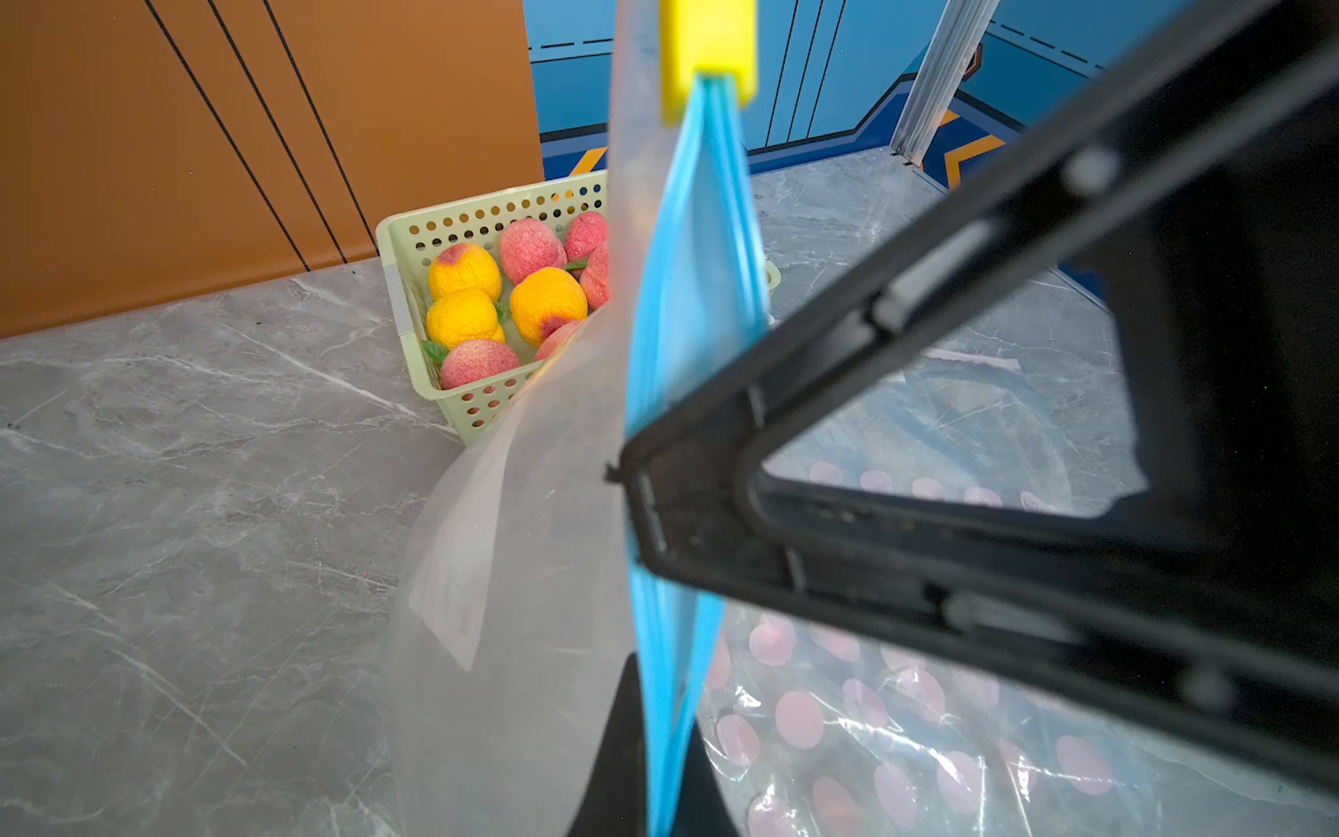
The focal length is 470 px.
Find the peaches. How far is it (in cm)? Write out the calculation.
Location: (531, 248)
Opposite edges: (500, 258), (558, 238)
Apparent span = sqrt((558 - 500)^2 + (258 - 238)^2) = 61 px
Real span ≈ 5.6 cm
Depth = focal length * real span / apparent span = 470 * 5.6 / 61 = 43.1 cm
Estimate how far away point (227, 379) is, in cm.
40.4
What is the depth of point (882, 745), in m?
0.277
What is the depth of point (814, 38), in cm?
58.4
